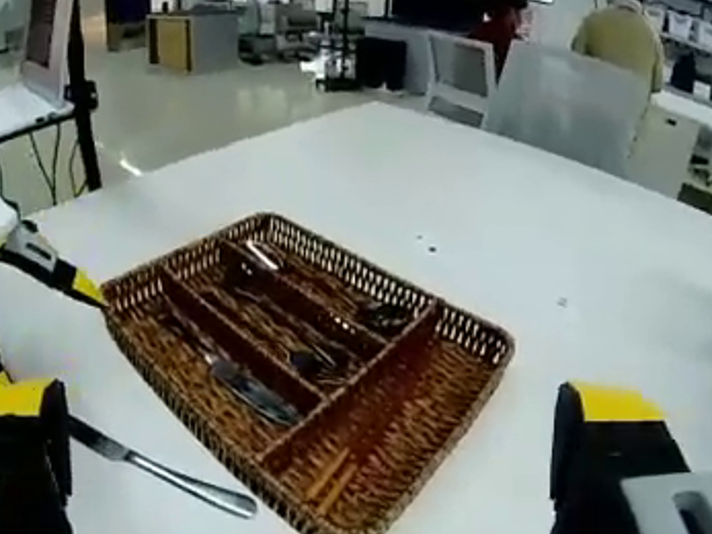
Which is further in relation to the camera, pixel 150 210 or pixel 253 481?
pixel 150 210

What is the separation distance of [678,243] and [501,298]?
46.9 cm

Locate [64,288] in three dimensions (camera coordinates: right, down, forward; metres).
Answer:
(-0.254, 0.029, 0.322)

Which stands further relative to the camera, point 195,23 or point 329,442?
point 195,23

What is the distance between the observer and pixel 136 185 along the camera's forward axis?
0.680m

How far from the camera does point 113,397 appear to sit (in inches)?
13.75

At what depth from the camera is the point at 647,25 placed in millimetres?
1537

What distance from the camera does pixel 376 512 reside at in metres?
0.297

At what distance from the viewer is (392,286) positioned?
46.8 cm

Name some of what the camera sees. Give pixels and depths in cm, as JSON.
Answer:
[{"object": "knife", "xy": [163, 471], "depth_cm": 30.2}, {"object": "basket", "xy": [421, 426], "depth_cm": 36.5}]

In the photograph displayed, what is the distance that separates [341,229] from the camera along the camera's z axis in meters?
0.627

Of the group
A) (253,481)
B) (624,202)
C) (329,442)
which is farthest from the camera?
(624,202)

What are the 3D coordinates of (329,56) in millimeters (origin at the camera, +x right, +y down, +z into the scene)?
(-287, -2544, 4832)

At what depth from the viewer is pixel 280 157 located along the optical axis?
82.2 centimetres

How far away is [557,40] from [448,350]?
17.286ft

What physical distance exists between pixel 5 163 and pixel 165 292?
10.527 feet

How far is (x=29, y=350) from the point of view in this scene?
366 mm

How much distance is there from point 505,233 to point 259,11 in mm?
5813
